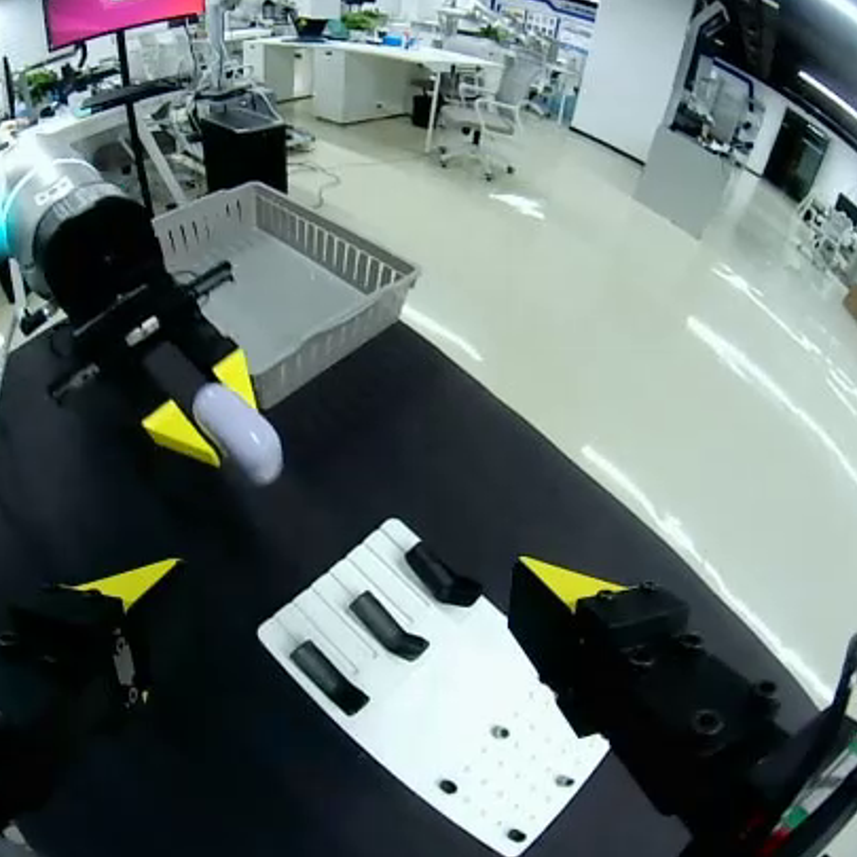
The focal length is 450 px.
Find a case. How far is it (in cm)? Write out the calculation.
Position in the image: (235, 434)
Edge pixels: (219, 452), (258, 413)
Size in the image = sqrt((258 - 219)**2 + (452 - 413)**2) = 55 px
True size ~ 2.6 cm
Distance from the camera = focal length * true size / size in the image = 450 * 2.6 / 55 = 21.3 cm
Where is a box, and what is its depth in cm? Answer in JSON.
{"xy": [284, 297], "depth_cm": 56.1}
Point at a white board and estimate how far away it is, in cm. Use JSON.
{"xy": [447, 707], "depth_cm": 28.5}
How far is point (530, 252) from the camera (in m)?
2.143
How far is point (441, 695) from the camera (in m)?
0.292
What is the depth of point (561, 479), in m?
0.421
